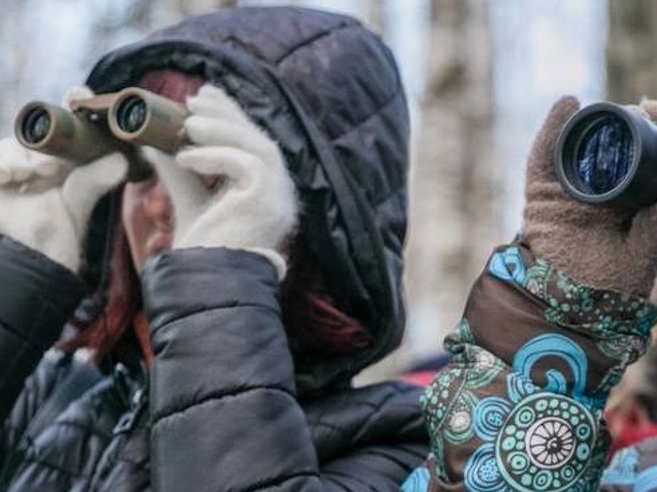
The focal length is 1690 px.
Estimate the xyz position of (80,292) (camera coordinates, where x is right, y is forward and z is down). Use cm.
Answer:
(-36, 247, 7)

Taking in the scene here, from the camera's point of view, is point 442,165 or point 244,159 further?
point 442,165

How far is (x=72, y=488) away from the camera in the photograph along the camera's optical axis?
233cm

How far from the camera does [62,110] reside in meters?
2.46

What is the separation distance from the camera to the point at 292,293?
2.45 m

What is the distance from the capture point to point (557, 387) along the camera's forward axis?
75.8 inches

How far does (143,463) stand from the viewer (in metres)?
2.27

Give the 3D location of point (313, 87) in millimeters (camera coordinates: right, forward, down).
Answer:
(-21, 2431, -227)

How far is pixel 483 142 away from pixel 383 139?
753 cm

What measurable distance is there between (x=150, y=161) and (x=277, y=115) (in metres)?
0.20

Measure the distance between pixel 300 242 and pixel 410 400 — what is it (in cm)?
28

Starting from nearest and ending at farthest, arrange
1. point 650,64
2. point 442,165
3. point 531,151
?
point 531,151 < point 650,64 < point 442,165

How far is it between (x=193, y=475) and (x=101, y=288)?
0.55 m

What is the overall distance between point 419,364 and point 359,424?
1.54 m

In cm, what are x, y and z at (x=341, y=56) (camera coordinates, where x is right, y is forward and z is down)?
(2, 250, -28)

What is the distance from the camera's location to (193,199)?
93.2 inches

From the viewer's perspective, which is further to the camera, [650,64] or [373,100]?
[650,64]

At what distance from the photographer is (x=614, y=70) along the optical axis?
4.34 metres

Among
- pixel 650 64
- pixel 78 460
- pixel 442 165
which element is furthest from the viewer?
pixel 442 165

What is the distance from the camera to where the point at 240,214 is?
227 centimetres

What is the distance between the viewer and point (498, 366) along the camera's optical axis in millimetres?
1944

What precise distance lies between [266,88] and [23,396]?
63 cm
